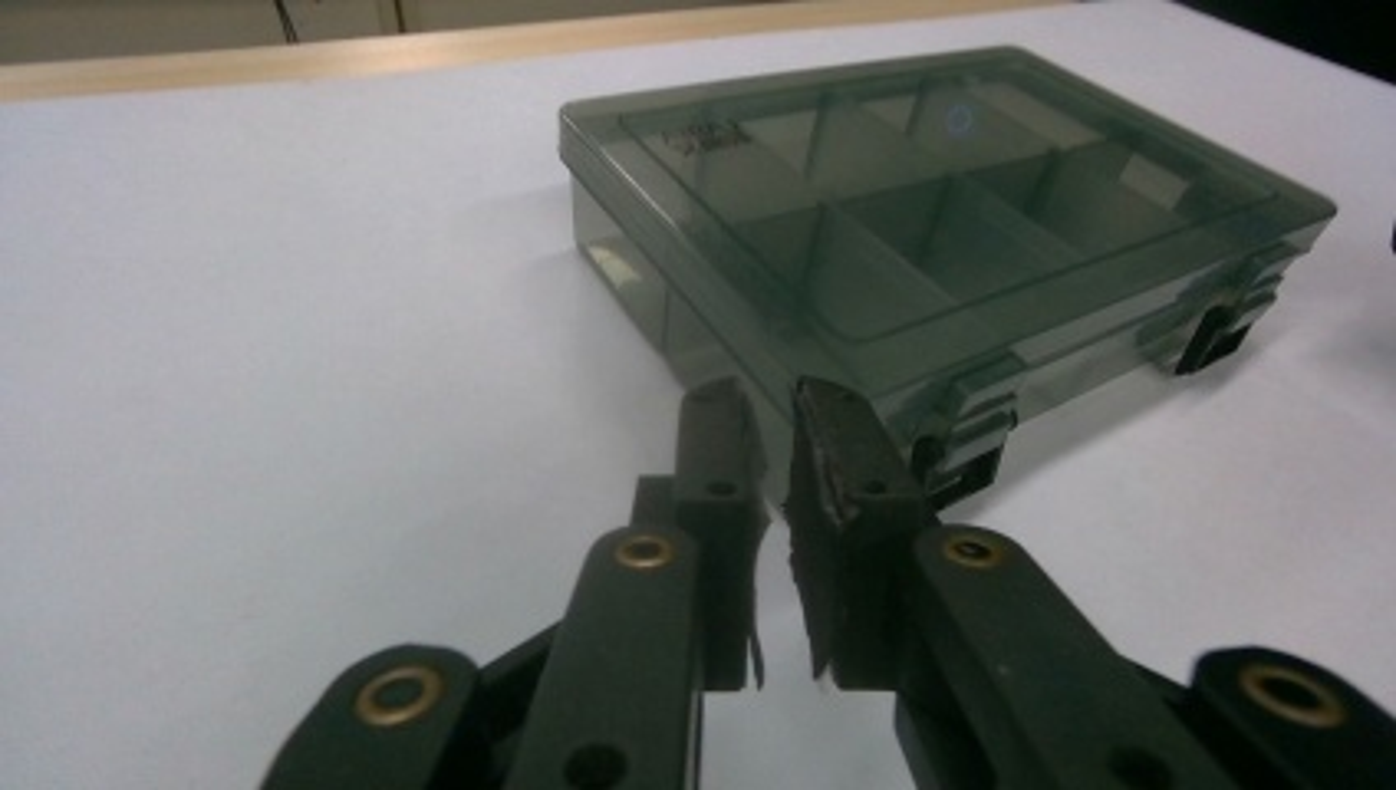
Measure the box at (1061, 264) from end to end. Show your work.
Real size: about 20.1 cm
Endpoints: (635, 318), (1317, 233)
Size in the image = sqrt((1317 - 635)^2 + (318 - 233)^2) = 687 px
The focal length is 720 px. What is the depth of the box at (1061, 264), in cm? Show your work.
Depth = focal length * real size / size in the image = 720 * 20.1 / 687 = 21.1 cm
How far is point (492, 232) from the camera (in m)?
0.24
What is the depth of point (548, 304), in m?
0.21
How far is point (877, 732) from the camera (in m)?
0.14
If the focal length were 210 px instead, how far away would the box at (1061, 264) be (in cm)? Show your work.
Depth = focal length * real size / size in the image = 210 * 20.1 / 687 = 6.1 cm
